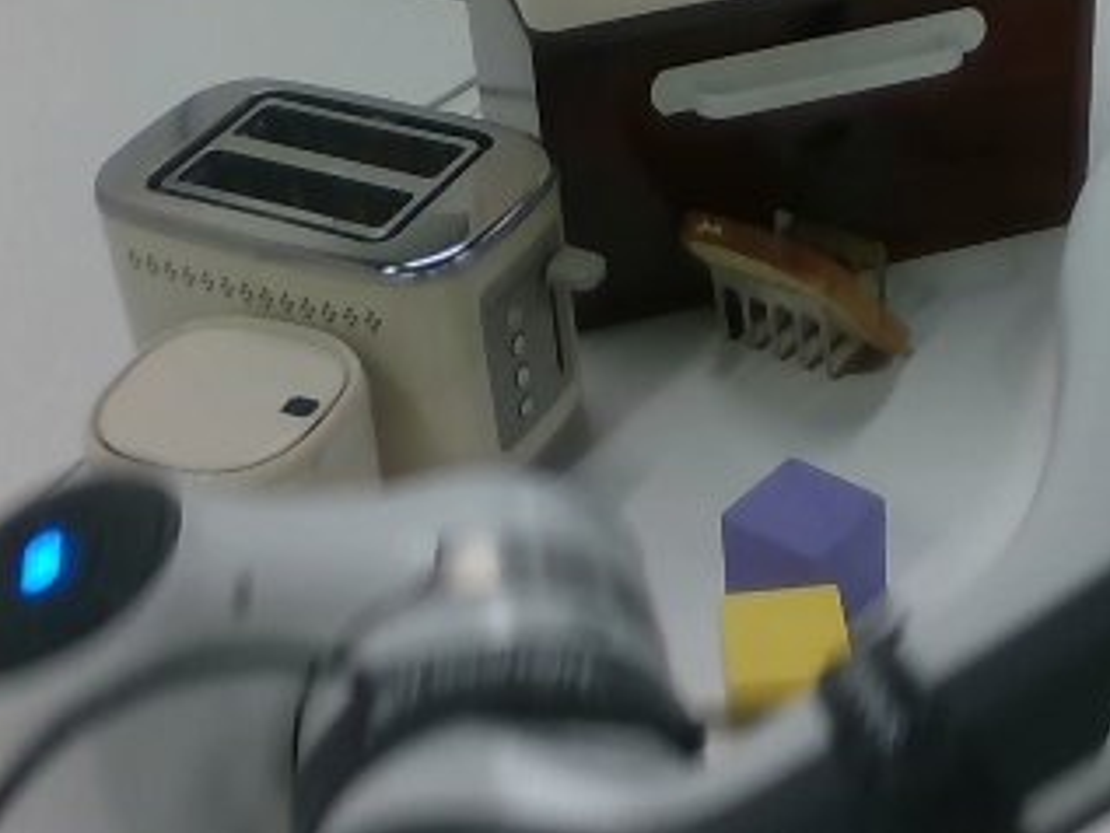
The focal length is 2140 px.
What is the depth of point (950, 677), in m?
0.433
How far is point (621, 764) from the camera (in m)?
0.459
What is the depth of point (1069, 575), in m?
0.437
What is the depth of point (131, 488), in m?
0.505
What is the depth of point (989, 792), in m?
0.435
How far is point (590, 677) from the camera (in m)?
0.483
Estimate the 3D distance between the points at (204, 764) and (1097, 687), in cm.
20.4
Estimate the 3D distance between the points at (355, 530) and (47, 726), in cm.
8.3
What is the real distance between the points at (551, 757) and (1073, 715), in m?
0.110
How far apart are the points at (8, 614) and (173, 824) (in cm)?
6.2
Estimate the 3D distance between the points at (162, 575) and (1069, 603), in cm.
20.0
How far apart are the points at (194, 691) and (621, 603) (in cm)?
10.3
